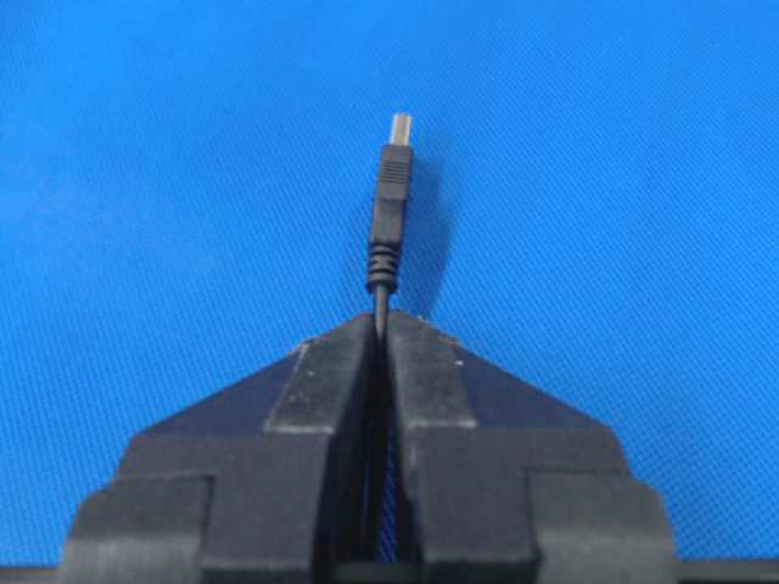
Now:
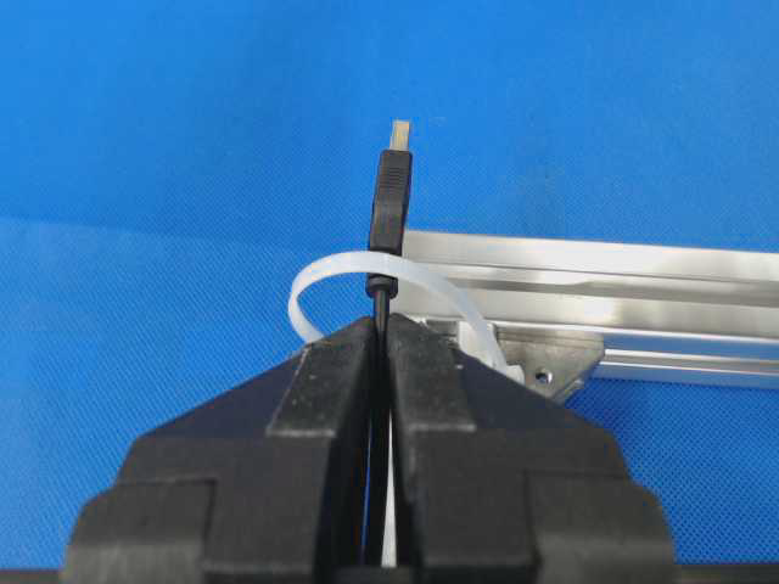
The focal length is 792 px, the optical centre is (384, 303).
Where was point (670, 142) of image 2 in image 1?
out of view
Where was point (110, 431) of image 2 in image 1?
[612, 24]
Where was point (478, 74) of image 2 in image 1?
out of view
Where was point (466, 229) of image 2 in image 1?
out of view
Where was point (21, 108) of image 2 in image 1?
out of view
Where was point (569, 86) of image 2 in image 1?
out of view
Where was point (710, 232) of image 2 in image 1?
out of view
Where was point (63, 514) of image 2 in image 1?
[576, 76]
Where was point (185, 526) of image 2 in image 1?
on the gripper
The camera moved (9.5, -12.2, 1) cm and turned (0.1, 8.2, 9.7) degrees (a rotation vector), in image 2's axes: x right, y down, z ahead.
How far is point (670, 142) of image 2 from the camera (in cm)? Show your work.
Match in image 1: out of view, so can't triangulate
Depth by eye ≈ 28.0 cm
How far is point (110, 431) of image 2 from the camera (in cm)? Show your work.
Match in image 1: (612, 24)
Lens distortion: small
Corrected for the turn = (612, 24) rotated by (-0.1, -8.2, -9.7) degrees = (446, 9)
Disparity in y = 9 - 431 = -422 px
Pixels from centre = 9 - 303 = -294 px
Depth = (focal length × move down - pixels from centre × move ahead) / disparity = (792 × (-12.2) - (-294) × 1) / (-422) = (-9662.4 - (-294)) / (-422) = -9368.4 / (-422) = 22.2 cm
